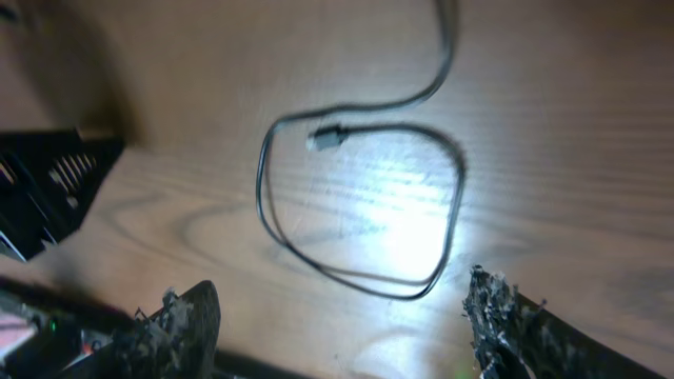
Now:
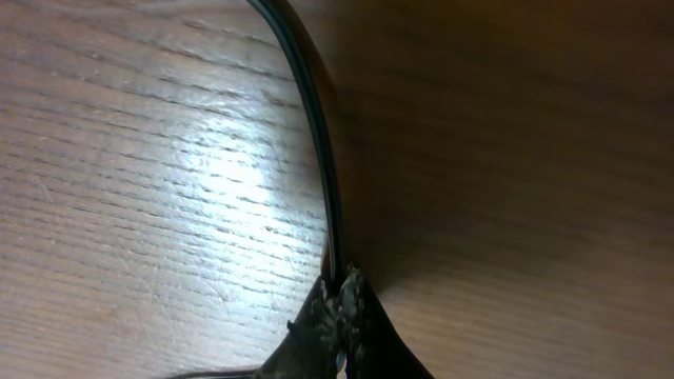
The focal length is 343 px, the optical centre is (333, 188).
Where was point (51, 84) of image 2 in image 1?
out of view
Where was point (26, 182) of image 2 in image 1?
[265, 28]
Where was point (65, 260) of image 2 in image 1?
[281, 75]
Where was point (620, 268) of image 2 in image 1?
out of view
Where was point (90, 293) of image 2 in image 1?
[292, 96]
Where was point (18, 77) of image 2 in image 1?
out of view
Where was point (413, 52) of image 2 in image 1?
out of view
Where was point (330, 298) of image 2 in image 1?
on the gripper
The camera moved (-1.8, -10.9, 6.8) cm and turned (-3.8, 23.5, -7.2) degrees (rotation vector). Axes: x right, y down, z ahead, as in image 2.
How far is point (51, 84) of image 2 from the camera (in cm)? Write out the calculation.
In image 1: out of view, so can't triangulate
Depth by eye ≈ 7.5 cm
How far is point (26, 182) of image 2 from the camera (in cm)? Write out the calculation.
In image 1: (265, 28)
Lens distortion: small
Without the rotation = (265, 28) rotated by (3.8, -23.5, 7.2) degrees = (119, -52)
Parallax in y = -52 - 182 = -234 px
Pixels from centre = -52 - 188 = -240 px
Depth = (focal length · move down - pixels from centre · move ahead) / parallax = (343 · (-10.9) - (-240) · 6.8) / (-234) = (-3738.7 - (-1632)) / (-234) = -2106.7 / (-234) = 9.0 cm
